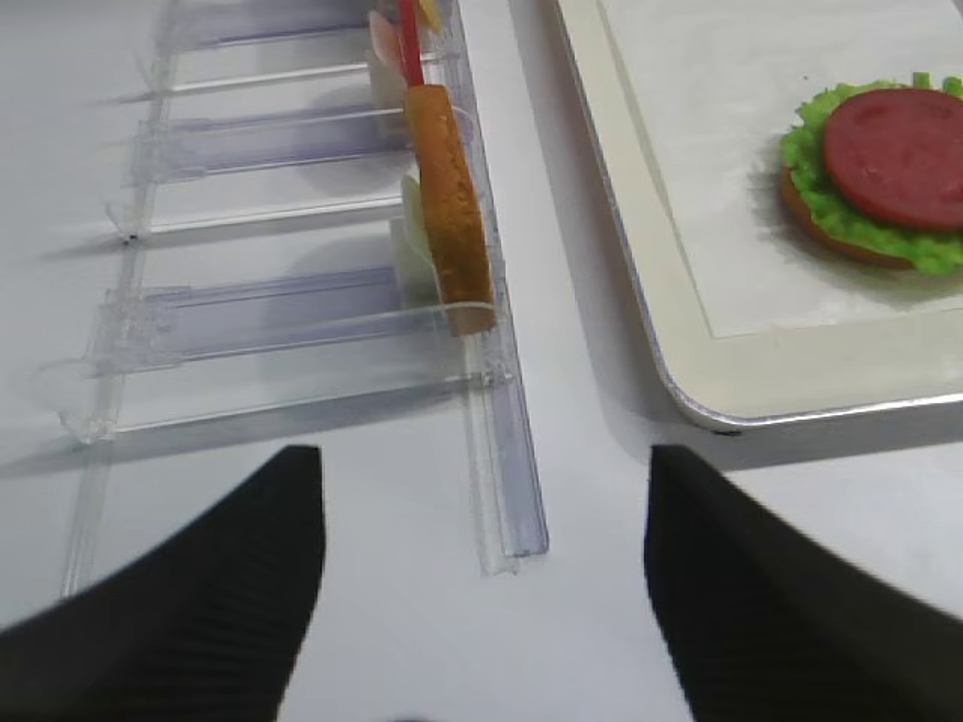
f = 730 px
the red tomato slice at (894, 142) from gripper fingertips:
12 in.
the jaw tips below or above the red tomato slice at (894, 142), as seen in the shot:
Below.
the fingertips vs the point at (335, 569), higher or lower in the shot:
Higher.
